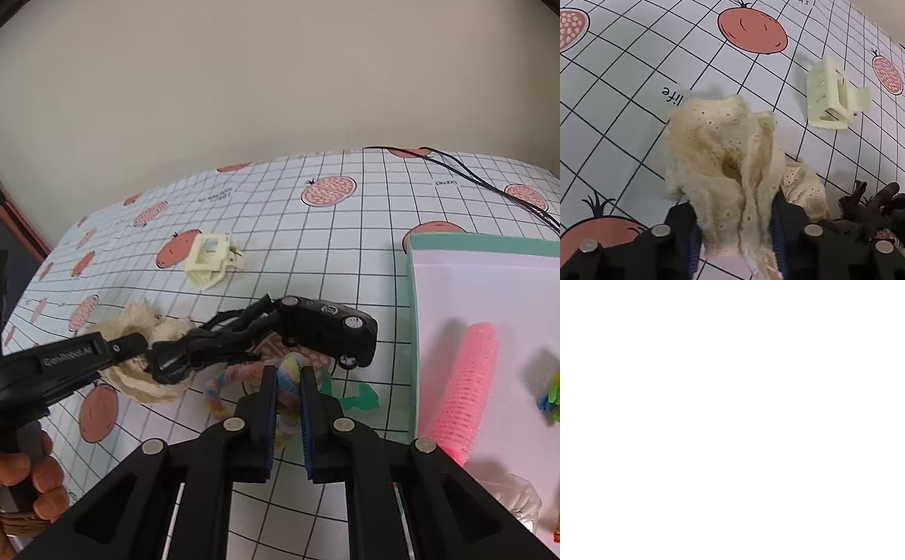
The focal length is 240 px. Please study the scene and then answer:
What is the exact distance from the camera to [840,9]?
10.93 inches

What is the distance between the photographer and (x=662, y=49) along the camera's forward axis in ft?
0.524

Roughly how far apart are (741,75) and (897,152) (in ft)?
0.578

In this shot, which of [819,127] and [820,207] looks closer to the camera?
[820,207]

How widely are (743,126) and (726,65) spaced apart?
76 mm

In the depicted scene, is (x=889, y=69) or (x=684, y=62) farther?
(x=889, y=69)

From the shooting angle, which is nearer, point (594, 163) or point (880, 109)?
point (594, 163)

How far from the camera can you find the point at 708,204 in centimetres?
9.4

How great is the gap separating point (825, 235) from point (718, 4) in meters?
0.206

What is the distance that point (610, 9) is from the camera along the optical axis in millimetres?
159

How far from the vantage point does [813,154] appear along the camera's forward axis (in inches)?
6.60

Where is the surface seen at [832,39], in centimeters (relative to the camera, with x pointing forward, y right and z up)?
(23.6, 11.3, 11.2)

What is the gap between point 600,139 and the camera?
0.406 ft

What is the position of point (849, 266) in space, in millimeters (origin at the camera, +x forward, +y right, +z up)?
(63, 37, -41)

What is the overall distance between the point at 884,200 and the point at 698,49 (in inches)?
7.05

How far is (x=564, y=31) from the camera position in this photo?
138mm

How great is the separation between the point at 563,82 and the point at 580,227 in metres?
0.093

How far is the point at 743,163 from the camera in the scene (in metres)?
0.103

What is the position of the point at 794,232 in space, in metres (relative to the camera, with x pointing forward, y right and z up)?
(0.080, 0.022, -0.033)

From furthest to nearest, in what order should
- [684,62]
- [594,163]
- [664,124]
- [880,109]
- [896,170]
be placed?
[880,109]
[896,170]
[684,62]
[664,124]
[594,163]

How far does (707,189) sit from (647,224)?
0.048 meters

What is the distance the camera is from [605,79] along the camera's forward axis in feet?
0.452

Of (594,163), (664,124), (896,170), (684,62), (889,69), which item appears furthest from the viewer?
(889,69)
